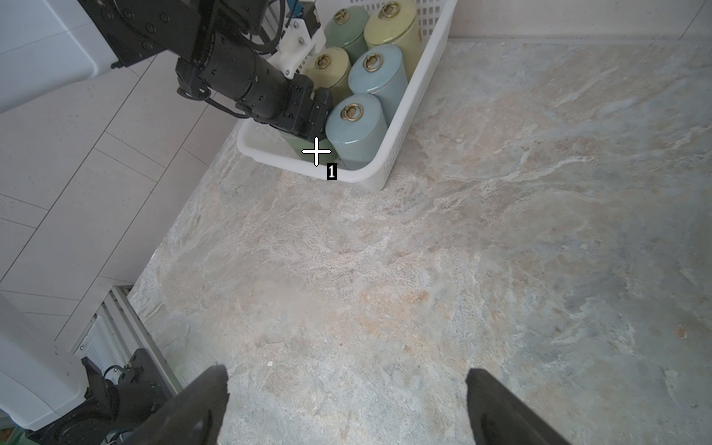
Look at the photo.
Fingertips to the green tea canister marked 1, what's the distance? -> 0.357m.
